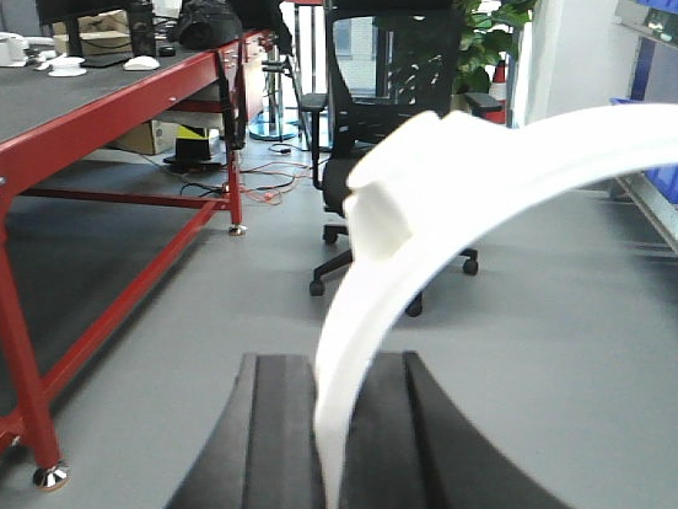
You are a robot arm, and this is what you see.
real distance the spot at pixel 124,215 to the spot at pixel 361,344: 9.2 ft.
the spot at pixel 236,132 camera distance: 7.7 ft.
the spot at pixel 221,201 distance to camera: 8.3 ft.
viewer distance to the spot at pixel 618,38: 8.4 ft.
